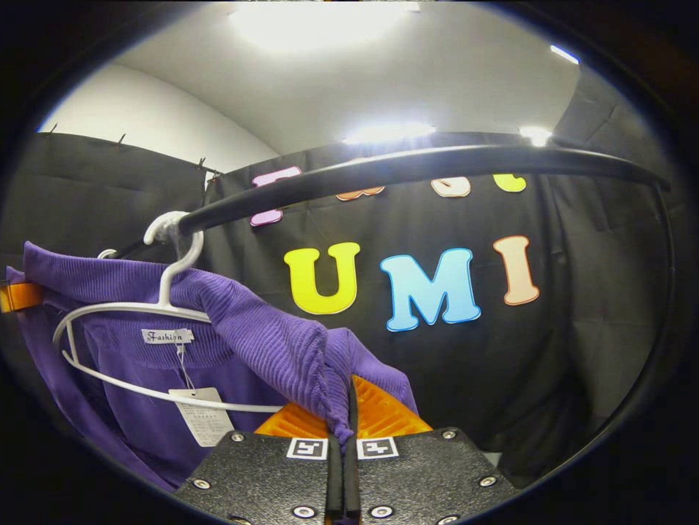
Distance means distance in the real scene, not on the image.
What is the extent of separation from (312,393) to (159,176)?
4.632ft

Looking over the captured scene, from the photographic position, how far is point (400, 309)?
0.83 m

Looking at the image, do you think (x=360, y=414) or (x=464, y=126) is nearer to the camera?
(x=360, y=414)

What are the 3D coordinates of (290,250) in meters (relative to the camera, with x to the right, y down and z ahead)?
(-0.250, -0.059, 0.974)

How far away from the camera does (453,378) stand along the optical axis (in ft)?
2.47

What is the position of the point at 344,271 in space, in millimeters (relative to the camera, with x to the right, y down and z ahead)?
(-18, 40, 909)

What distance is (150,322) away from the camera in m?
0.14

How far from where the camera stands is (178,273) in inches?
6.08

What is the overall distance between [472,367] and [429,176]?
3.074ft

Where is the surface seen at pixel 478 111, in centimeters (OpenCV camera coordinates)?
(154.6, -204.2, 190.9)

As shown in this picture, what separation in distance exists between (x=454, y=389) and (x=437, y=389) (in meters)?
0.08

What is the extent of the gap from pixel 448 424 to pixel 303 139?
3.25 meters

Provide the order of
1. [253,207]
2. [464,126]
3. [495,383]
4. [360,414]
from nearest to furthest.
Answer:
[360,414] < [253,207] < [495,383] < [464,126]

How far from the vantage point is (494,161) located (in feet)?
0.29

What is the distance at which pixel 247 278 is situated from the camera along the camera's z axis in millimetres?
983

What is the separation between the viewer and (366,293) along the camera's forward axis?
874 mm

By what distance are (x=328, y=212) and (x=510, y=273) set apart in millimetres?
807

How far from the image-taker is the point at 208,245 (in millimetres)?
1000

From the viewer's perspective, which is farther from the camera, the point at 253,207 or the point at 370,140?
the point at 370,140

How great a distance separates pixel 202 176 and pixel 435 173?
5.029ft

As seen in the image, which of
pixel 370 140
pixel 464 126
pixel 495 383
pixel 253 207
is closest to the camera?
pixel 253 207

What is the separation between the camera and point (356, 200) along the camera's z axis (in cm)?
95.8
